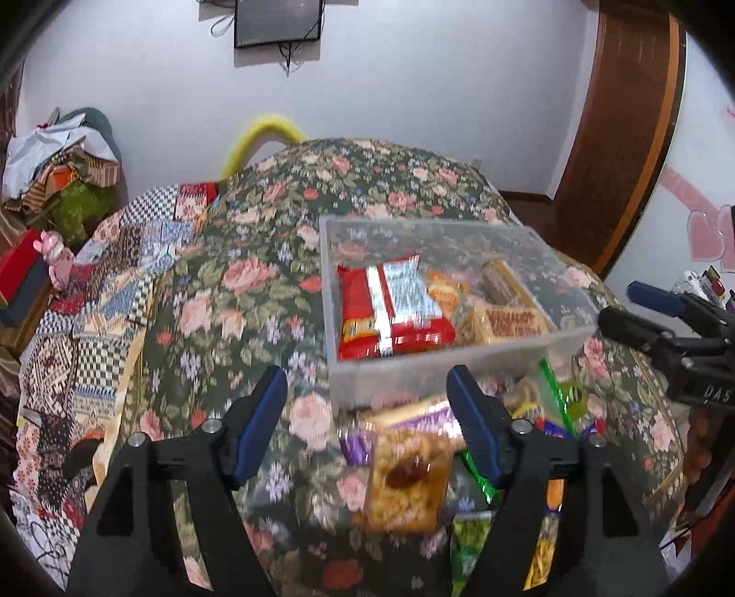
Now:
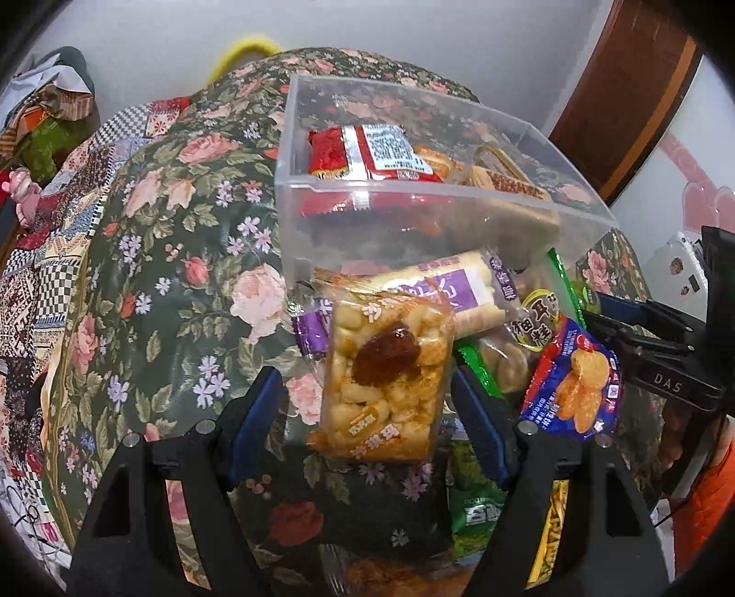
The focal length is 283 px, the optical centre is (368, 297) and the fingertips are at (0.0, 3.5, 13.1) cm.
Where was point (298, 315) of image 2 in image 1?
[343, 437]
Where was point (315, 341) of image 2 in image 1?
[357, 455]
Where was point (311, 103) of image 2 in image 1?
[337, 236]
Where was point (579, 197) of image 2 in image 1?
[570, 304]
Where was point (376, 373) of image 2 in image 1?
[401, 483]
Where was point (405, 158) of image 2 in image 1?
[419, 306]
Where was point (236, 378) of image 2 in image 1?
[298, 480]
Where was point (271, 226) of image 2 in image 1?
[316, 361]
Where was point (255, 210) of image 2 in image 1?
[301, 347]
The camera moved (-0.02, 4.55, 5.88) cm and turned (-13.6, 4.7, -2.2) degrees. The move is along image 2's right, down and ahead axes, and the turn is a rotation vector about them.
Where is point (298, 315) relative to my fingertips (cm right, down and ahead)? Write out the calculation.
Match in image 1: (343, 437)
Lens distortion: too large to triangulate
Estimated depth ≈ 15.2 cm
Right of the camera = (x - centre x) × depth / focal length = (298 - 368) × 15.2 / 283 = -3.8 cm
Down from the camera = (y - centre y) × depth / focal length = (315 - 297) × 15.2 / 283 = 1.0 cm
Offset = (right, down, depth) - fingertips = (-3.8, 1.0, 15.2) - (0.0, 3.5, 13.1) = (-3.8, -2.5, 2.1) cm
Between the fingers? no
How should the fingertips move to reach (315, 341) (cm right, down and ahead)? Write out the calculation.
Match in image 1: (357, 455)
Lens distortion: too large to triangulate
Estimated depth ≈ 14.2 cm
Right of the camera = (x - centre x) × depth / focal length = (315 - 368) × 14.2 / 283 = -2.7 cm
Down from the camera = (y - centre y) × depth / focal length = (341 - 297) × 14.2 / 283 = 2.2 cm
Offset = (right, down, depth) - fingertips = (-2.7, 2.2, 14.2) - (0.0, 3.5, 13.1) = (-2.7, -1.3, 1.1) cm
Between the fingers? maybe
